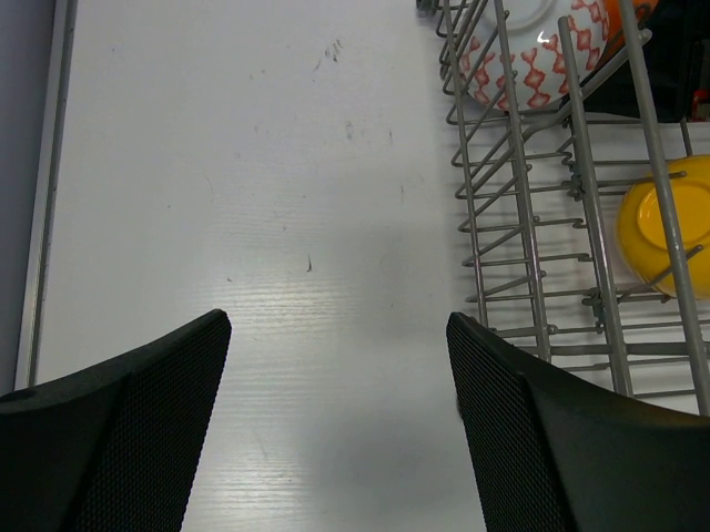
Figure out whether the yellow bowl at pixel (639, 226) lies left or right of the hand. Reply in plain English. To line up with the yellow bowl at pixel (639, 226), the gripper must shift right.
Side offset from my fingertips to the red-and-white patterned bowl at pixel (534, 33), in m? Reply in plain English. Relative to the jaws, the side-to-side position of the red-and-white patterned bowl at pixel (534, 33) is 0.134 m to the right.
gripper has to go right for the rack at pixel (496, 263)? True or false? true
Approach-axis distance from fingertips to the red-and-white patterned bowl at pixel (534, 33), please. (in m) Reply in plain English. Along the tool axis, the red-and-white patterned bowl at pixel (534, 33) sits beyond the tool tip by 0.252 m.
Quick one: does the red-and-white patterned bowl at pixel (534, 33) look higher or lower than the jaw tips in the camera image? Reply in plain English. The red-and-white patterned bowl at pixel (534, 33) is higher in the camera image.
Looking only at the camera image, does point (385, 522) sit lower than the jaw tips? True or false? True.
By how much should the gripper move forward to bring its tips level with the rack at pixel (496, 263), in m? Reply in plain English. The fingertips would draw level with the rack at pixel (496, 263) after a forward move of 0.167 m.
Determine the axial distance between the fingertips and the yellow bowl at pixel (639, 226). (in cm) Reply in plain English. Along the tool axis, the yellow bowl at pixel (639, 226) sits beyond the tool tip by 14.6 cm.
